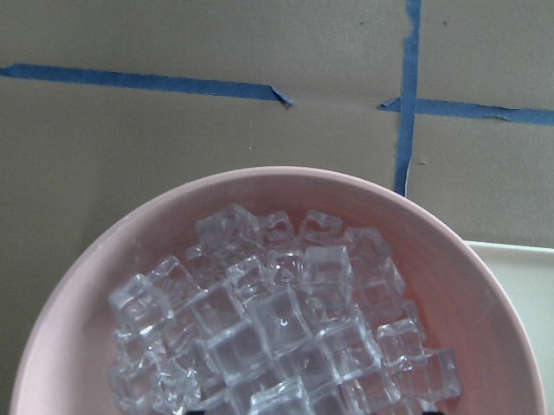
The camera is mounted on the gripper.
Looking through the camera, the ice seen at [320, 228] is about 0.202 meters away.
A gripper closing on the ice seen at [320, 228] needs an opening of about 0.020 meters.
